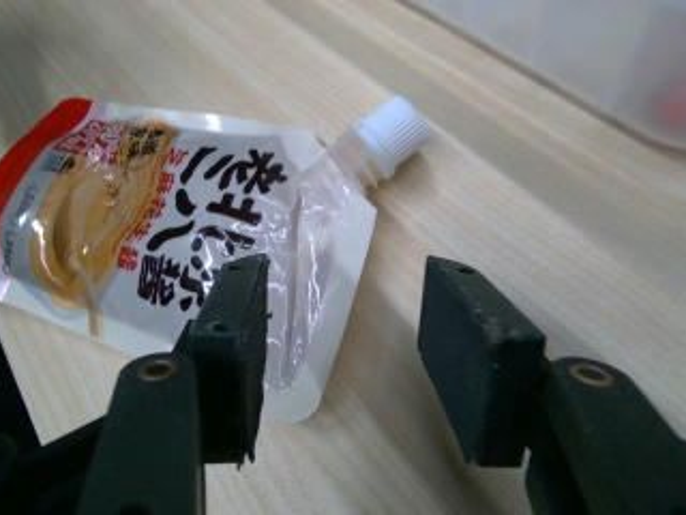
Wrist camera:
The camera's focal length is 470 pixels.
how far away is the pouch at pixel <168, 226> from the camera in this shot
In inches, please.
5.7 in

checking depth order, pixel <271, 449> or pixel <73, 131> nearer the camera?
pixel <271, 449>

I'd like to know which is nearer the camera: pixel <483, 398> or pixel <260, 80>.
pixel <483, 398>

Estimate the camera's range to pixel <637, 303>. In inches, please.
4.8 in

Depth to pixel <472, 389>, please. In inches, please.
3.0 in

